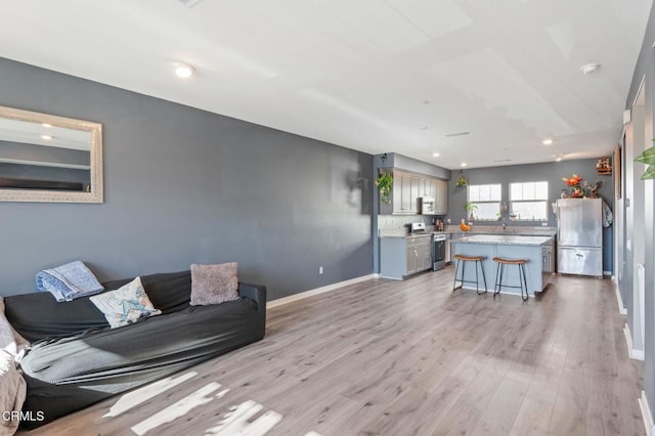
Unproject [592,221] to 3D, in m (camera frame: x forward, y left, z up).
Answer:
(7.17, -5.53, -0.07)

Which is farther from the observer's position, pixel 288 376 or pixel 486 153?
pixel 486 153

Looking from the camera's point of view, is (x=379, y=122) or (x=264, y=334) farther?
(x=379, y=122)

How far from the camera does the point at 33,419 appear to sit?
7.14 feet

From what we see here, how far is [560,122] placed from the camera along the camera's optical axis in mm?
4750

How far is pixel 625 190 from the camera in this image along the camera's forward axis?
4.05 m

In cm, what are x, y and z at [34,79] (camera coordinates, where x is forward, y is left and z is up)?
(297, 254, 120)

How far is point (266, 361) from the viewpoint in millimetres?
3180

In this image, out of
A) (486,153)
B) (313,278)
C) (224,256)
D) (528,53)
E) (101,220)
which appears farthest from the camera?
(486,153)

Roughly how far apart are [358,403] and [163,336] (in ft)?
5.52

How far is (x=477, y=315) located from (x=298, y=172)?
3329mm

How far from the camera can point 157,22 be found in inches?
92.4

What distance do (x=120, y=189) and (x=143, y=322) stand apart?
141 centimetres

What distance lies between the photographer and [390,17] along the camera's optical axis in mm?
2303

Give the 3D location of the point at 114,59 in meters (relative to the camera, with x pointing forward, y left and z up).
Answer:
(2.88, 1.79, 1.33)

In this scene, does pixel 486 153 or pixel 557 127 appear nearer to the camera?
pixel 557 127

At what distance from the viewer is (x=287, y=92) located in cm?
366

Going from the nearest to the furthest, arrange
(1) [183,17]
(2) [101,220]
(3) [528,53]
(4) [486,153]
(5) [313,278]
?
1. (1) [183,17]
2. (3) [528,53]
3. (2) [101,220]
4. (5) [313,278]
5. (4) [486,153]

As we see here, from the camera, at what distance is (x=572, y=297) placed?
18.1ft

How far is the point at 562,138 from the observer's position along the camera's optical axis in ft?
18.8

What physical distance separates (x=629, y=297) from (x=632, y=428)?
5.71 feet

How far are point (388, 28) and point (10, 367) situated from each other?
333 centimetres

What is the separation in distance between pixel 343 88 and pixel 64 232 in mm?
2982
